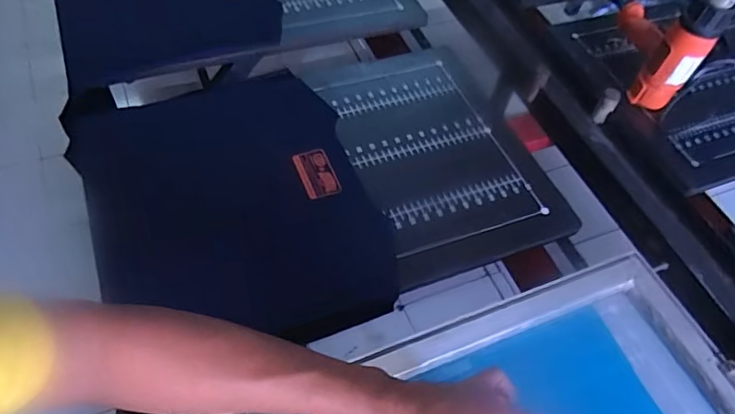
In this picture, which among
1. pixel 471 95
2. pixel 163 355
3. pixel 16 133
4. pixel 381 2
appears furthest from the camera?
pixel 16 133

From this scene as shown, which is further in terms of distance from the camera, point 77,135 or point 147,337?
point 77,135

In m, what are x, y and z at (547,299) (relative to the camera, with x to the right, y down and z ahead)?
(0.213, 0.110, 0.601)

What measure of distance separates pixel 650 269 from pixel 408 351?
1.082 ft

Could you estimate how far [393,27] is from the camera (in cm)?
92.2

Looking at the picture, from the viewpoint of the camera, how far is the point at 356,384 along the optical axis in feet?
1.241

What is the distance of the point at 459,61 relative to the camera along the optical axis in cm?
86.6

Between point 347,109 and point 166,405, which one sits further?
point 347,109

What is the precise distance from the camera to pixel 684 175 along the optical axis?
2.484ft

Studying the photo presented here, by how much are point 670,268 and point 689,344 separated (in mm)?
107

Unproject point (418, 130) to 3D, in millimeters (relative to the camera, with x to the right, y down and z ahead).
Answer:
(75, -110, 755)

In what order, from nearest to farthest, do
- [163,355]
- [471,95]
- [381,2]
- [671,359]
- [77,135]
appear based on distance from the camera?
[163,355]
[671,359]
[77,135]
[471,95]
[381,2]

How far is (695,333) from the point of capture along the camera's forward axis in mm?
580

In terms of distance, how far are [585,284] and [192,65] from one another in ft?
2.108

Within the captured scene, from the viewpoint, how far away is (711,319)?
23.42 inches

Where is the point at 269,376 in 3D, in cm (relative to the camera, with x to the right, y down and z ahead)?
(-7.2, 12.4, 36.9)

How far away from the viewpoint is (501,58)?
874mm

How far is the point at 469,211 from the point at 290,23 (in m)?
0.450

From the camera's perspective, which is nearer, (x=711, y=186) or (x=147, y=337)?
(x=147, y=337)

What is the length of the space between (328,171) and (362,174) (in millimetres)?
52

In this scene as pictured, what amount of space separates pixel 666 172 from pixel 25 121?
185.4 cm

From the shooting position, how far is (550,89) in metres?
0.810

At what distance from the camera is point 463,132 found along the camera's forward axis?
771 mm
